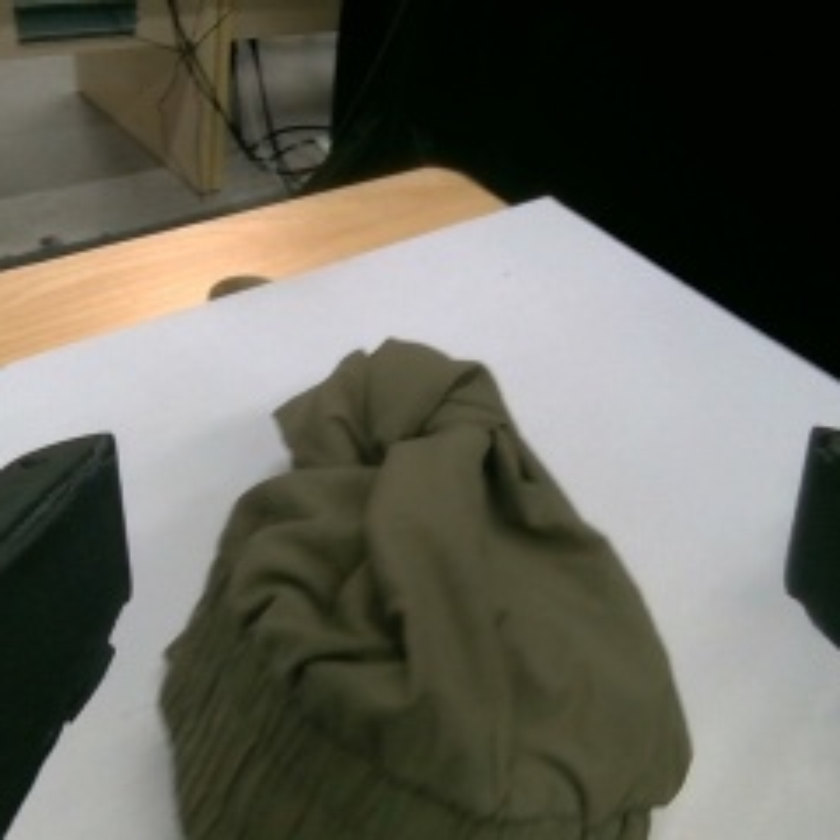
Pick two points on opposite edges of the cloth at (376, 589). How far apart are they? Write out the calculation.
Actual size ~ 11.3 cm
Edge pixels: (204, 589), (635, 589)
Size in pixels = 635 - 204 = 431 px
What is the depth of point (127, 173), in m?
1.688
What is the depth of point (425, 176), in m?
0.600
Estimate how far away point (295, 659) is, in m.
0.151
